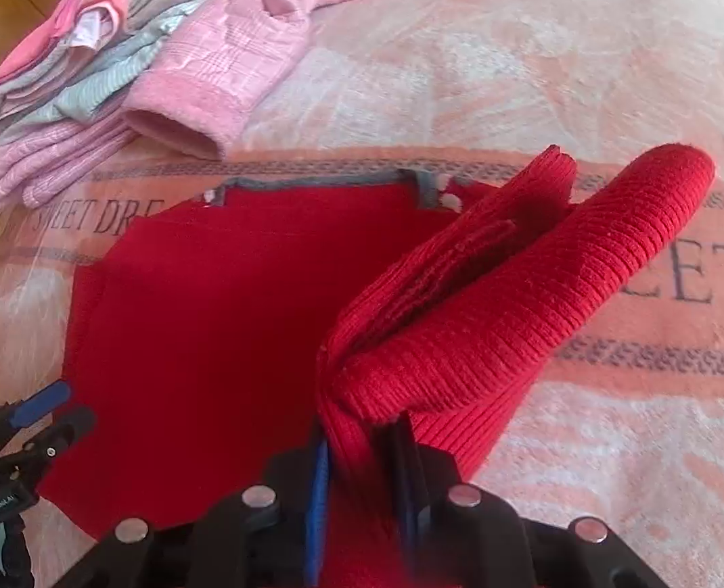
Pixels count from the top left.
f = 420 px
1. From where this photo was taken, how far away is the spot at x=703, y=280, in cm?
17.5 cm.
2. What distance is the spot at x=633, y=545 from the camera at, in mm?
137 mm.
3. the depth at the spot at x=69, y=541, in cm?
23.4 cm.
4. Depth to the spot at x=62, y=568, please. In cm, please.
22.6 cm.
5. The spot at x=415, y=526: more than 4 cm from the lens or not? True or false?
True.
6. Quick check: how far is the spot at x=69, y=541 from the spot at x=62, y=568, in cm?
3.4 cm.
